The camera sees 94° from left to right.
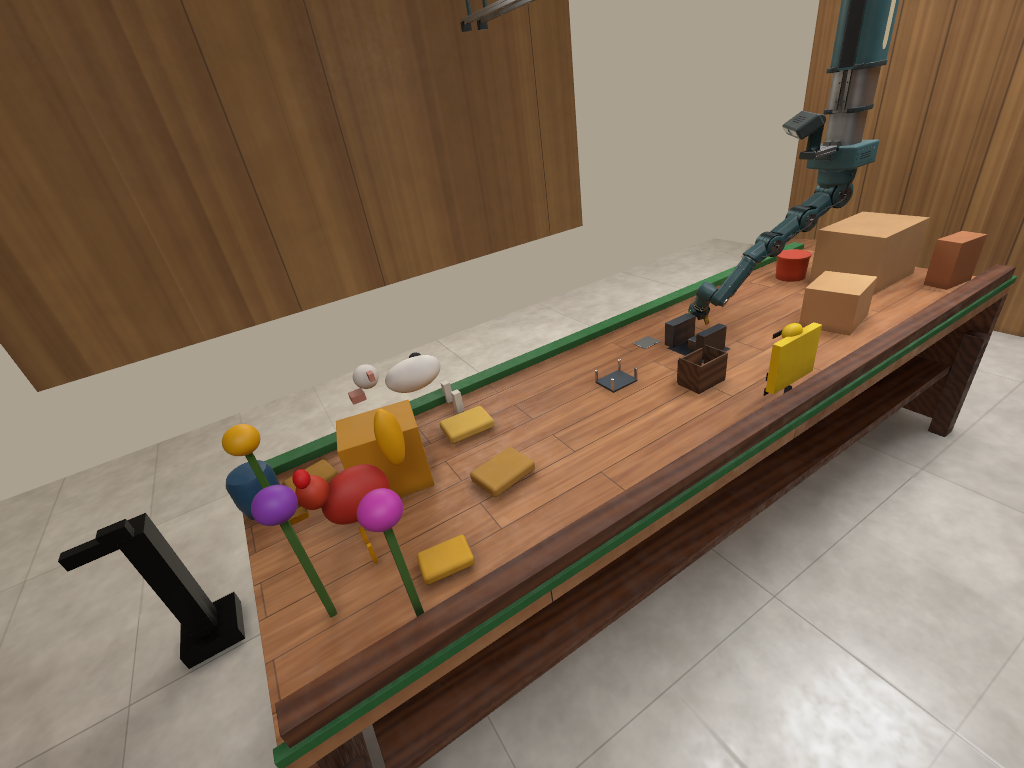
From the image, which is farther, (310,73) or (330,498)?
(310,73)

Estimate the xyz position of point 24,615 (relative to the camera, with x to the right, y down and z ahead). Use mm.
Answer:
(-2485, 1180, 2430)

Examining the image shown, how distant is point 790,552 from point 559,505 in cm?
137.3

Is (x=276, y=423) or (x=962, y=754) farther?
(x=276, y=423)

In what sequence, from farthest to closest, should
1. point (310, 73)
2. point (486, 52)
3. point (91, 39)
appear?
point (486, 52), point (310, 73), point (91, 39)

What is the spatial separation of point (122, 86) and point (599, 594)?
595.1cm

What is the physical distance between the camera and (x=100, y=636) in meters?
2.257

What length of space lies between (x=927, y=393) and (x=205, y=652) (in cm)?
383.9

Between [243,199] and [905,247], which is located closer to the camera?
[905,247]

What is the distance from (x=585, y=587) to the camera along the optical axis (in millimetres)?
1639

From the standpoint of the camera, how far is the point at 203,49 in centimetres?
462.7

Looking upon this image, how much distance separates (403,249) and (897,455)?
18.476 feet

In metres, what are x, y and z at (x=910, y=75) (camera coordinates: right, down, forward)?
(2.760, -2.136, 3.301)

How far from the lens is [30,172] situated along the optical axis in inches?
170.57

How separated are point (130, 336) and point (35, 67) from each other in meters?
2.457

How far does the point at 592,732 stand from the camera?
1.641m

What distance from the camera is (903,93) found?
3.368m

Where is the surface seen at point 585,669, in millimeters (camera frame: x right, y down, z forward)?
(281, 1091, 1822)

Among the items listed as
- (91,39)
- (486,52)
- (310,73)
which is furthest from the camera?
(486,52)

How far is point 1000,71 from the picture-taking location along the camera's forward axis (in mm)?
2944

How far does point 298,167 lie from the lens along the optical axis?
212.60 inches

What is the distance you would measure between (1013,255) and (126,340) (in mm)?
7807

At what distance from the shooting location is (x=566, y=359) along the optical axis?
2.177 meters
